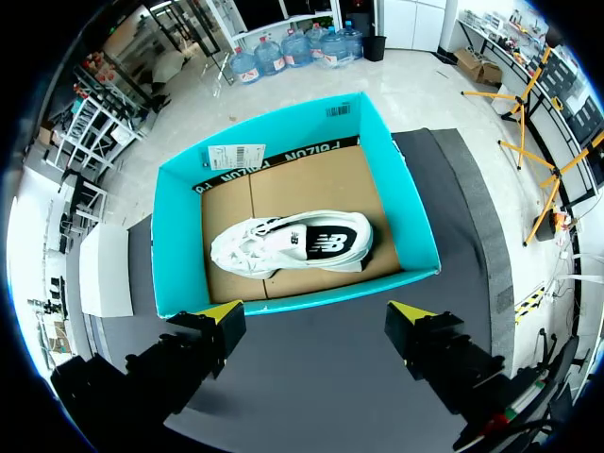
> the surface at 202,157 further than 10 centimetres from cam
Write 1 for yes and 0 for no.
1
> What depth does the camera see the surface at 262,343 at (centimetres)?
About 34.0 centimetres from the camera.
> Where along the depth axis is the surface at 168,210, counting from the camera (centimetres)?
Roughly 30.2 centimetres from the viewpoint.
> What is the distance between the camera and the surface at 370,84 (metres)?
Around 1.409 metres.
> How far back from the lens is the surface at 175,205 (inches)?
The depth is 12.8 inches.
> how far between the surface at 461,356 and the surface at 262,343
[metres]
I get 0.378 metres.
